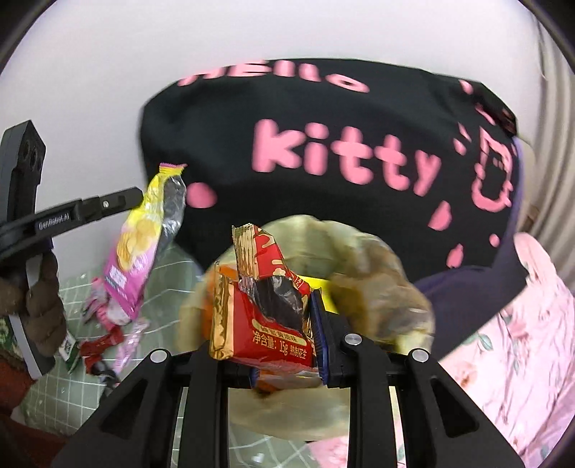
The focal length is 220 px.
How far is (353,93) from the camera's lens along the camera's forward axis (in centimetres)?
24.3

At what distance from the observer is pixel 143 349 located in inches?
10.80

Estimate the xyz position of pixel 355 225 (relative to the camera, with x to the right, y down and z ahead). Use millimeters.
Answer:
(93, -23, 296)

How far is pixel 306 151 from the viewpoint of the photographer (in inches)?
9.80

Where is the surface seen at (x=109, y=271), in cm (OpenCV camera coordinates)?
(-15.4, 2.5, 14.4)

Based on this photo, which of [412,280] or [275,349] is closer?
[275,349]

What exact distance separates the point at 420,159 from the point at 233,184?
270mm

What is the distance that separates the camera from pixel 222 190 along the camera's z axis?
10.17 inches

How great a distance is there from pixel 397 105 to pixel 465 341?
1.730 feet

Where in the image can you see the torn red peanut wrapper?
(266,306)

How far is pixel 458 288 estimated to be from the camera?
47.0 centimetres

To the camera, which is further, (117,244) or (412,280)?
(412,280)

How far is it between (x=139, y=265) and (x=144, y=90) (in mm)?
282

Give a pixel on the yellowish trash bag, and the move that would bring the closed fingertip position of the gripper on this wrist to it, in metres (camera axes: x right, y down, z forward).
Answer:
[374, 288], offset (0.077, 0.005, 0.059)

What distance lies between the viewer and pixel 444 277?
0.477 metres

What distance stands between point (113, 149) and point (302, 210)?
33.5 cm

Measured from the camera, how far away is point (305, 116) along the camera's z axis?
0.239 m

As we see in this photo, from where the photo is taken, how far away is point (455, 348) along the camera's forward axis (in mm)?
362

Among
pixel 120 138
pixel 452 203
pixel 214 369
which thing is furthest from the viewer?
pixel 452 203
